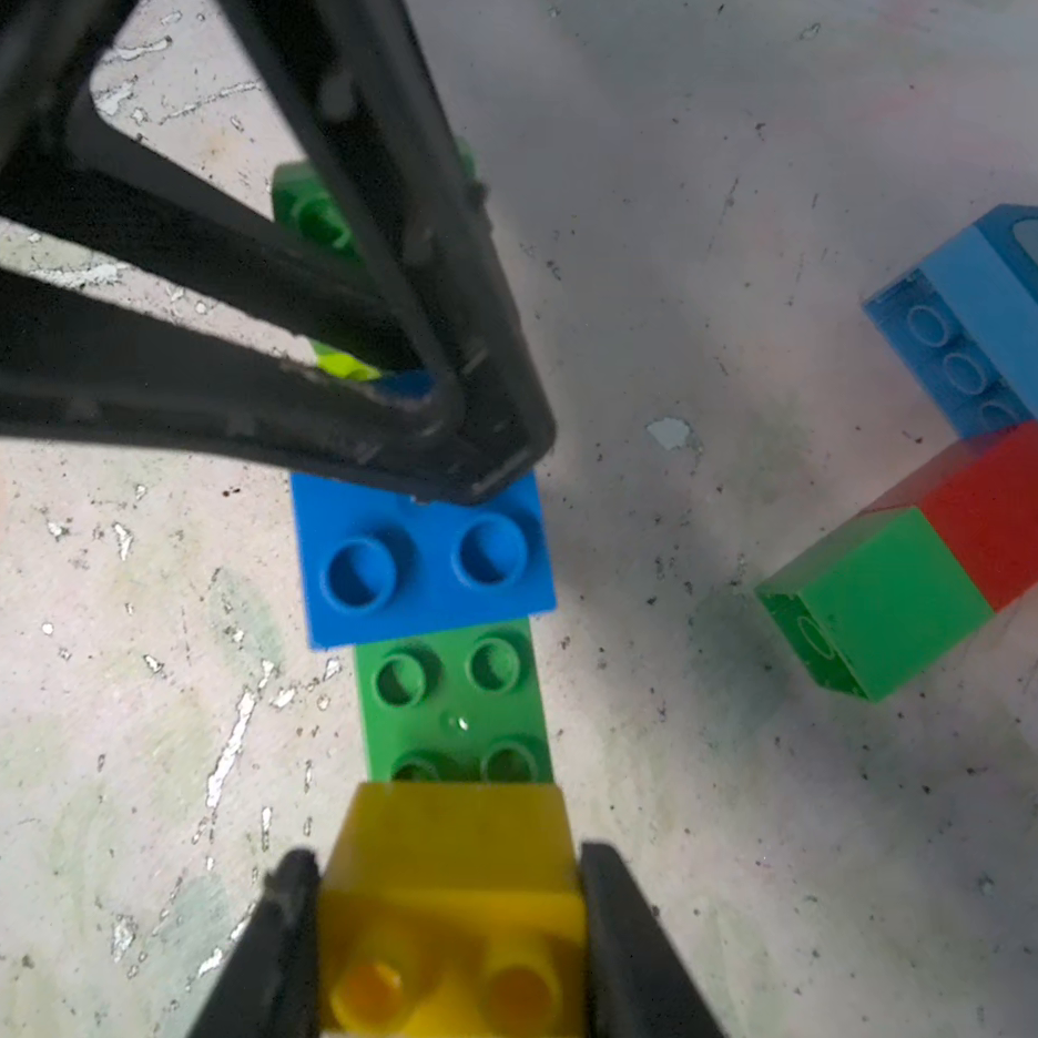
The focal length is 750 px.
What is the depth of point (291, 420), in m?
0.078
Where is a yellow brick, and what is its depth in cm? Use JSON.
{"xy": [451, 925], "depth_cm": 8.2}
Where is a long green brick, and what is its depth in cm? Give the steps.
Location: (451, 706)
Endpoints: (362, 724), (541, 700)
Size in pixels = sqrt((541 - 362)**2 + (724 - 700)**2) = 181 px
True size ~ 2.6 cm
Distance = focal length * true size / size in pixels = 750 * 2.6 / 181 = 10.8 cm
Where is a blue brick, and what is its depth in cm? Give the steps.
Location: (421, 557)
Endpoints: (301, 562), (544, 533)
Size in pixels = sqrt((544 - 301)**2 + (562 - 533)**2) = 245 px
True size ~ 3.1 cm
Distance = focal length * true size / size in pixels = 750 * 3.1 / 245 = 9.5 cm
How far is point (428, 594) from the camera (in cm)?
9.6
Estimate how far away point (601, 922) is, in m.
0.079
